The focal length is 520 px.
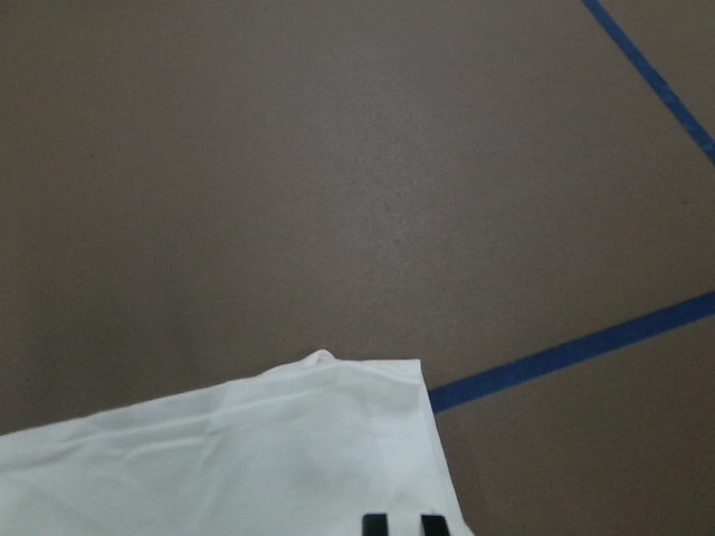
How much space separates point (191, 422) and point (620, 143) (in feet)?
0.861

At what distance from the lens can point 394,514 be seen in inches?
7.84

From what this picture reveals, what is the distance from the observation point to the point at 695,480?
0.205 metres

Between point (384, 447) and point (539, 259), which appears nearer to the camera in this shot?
point (384, 447)

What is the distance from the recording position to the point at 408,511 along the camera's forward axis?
0.199m

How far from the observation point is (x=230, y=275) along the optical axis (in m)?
0.253

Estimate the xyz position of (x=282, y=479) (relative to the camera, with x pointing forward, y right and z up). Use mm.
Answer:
(207, -31, -85)

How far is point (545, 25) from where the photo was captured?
0.332m

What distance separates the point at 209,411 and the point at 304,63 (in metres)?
0.216

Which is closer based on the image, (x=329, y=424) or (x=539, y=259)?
(x=329, y=424)

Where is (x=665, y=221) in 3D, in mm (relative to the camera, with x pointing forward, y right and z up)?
(261, 155, 23)

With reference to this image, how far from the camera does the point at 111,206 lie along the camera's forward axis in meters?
0.275

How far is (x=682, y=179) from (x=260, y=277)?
0.226m

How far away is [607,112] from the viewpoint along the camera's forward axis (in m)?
0.296

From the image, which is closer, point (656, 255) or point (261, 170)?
point (656, 255)

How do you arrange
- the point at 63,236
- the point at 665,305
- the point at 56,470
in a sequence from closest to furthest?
the point at 56,470, the point at 665,305, the point at 63,236

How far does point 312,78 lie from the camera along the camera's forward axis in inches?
12.39

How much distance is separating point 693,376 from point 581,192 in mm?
103

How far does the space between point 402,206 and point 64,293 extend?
0.173 meters

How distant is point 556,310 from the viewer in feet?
0.789

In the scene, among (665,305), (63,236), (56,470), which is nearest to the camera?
(56,470)

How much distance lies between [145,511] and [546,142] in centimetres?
26.4

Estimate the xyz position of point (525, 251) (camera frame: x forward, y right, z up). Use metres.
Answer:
(0.256, 0.082, 0.007)
